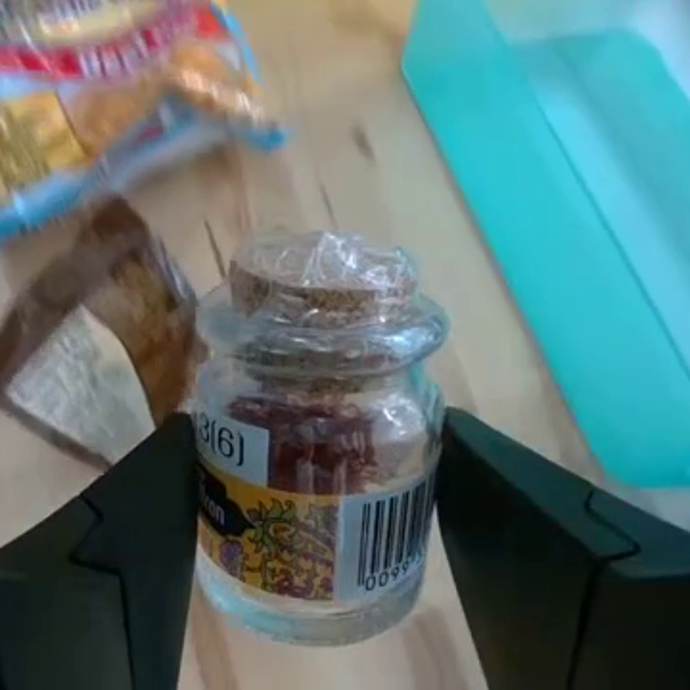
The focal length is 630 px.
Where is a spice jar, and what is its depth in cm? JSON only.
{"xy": [317, 403], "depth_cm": 8.3}
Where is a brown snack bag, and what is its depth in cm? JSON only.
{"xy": [87, 370], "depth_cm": 20.4}
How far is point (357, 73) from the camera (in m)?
0.312
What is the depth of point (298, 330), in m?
0.083
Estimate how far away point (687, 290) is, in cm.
29.6
